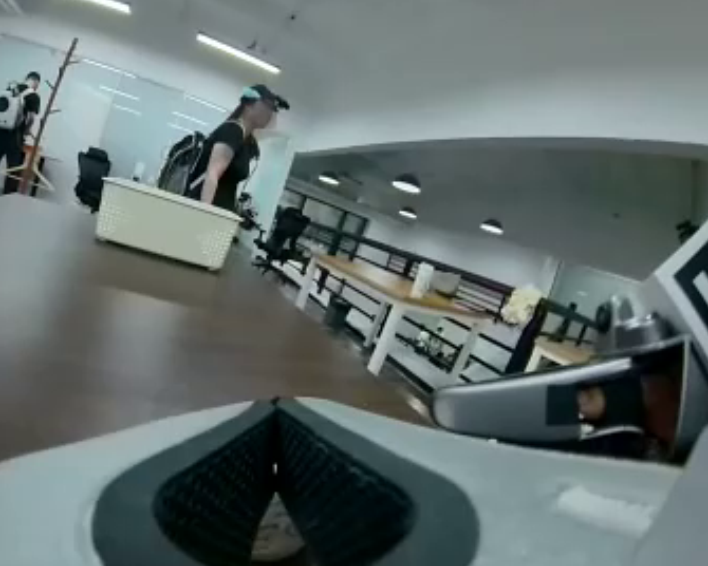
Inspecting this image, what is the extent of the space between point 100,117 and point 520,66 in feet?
17.357

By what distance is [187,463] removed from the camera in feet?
0.202

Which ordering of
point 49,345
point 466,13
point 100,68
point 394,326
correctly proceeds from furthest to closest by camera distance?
point 100,68 → point 466,13 → point 394,326 → point 49,345

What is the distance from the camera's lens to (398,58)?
3677 millimetres

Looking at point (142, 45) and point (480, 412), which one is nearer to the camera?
point (480, 412)

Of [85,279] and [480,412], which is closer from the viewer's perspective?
[480,412]

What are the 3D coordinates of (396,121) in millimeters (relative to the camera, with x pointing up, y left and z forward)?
(1916, -569, 3596)

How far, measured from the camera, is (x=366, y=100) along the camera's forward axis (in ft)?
13.363

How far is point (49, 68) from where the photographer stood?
2.598 m

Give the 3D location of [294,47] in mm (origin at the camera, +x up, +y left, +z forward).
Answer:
(3727, 784, 4189)

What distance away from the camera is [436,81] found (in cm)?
317.4

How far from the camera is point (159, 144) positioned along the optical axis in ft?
12.811

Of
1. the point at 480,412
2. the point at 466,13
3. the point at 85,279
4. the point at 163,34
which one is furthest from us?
the point at 163,34

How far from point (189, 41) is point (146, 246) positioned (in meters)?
5.263

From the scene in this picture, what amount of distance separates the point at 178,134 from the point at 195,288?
4778mm

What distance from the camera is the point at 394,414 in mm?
407

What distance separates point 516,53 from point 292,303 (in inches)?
125.93

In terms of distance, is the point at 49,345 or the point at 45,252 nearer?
the point at 49,345

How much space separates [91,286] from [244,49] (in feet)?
14.537

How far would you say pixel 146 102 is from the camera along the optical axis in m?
3.638

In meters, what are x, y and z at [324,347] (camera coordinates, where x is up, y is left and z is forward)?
(-0.111, 0.049, 0.548)

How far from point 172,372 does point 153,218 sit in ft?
1.602

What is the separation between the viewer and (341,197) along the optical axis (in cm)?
547.0
